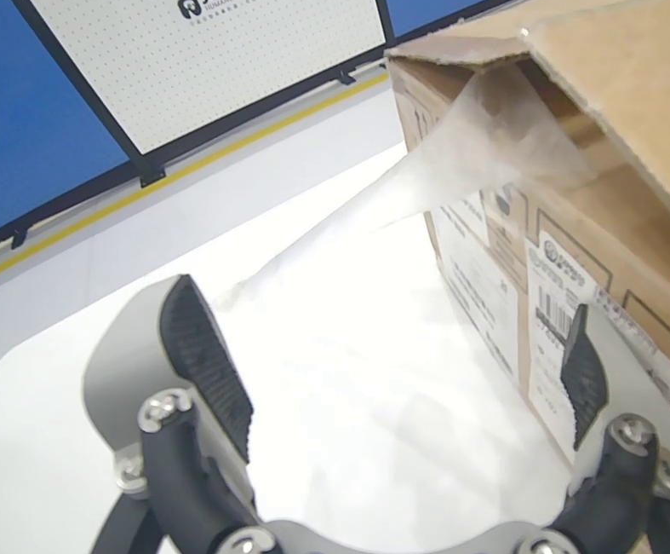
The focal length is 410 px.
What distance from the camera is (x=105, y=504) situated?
0.926 feet

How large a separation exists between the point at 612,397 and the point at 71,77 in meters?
2.41

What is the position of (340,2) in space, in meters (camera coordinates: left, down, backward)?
(-0.027, -1.404, -2.101)

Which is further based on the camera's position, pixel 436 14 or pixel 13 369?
pixel 436 14

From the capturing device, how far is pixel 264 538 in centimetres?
6.2

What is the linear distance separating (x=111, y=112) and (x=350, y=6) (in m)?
1.29

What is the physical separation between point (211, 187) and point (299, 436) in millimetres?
1922

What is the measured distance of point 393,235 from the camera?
1.180 ft

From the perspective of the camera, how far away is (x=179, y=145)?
226.9 centimetres

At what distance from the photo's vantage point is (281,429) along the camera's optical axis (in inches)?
10.67

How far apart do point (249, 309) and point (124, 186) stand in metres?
2.28

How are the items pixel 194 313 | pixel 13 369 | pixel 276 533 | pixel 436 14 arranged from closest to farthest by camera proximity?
pixel 276 533
pixel 194 313
pixel 13 369
pixel 436 14

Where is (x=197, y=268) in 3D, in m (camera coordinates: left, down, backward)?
(0.135, -0.008, -0.426)

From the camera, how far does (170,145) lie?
2.26 meters

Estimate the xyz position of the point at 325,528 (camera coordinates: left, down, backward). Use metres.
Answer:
(0.006, 0.136, -0.217)

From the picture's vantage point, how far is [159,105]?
212.5 cm

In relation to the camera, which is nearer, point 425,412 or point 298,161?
point 425,412

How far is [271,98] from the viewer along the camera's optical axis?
2.28 m

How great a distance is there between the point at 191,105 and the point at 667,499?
2.42m

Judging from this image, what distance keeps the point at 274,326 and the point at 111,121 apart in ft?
7.17

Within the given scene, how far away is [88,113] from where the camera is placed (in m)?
2.06

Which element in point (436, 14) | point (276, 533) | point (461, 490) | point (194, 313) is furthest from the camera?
point (436, 14)

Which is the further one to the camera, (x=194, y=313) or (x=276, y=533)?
(x=194, y=313)
